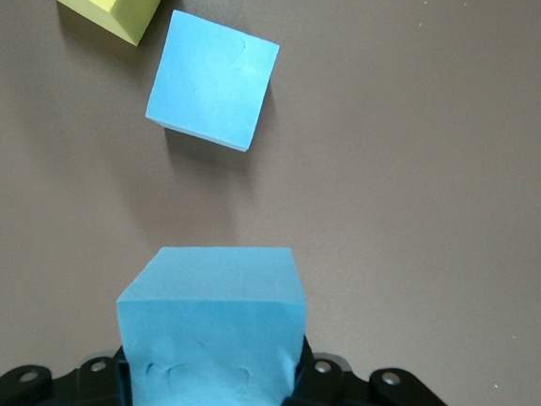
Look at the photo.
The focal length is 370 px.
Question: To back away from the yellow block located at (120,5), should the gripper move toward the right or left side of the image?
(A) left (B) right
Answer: B

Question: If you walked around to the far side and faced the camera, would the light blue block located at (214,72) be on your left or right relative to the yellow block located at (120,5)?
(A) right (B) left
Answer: B

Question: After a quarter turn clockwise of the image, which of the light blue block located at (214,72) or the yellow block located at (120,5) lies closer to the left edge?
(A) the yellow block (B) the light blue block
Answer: B

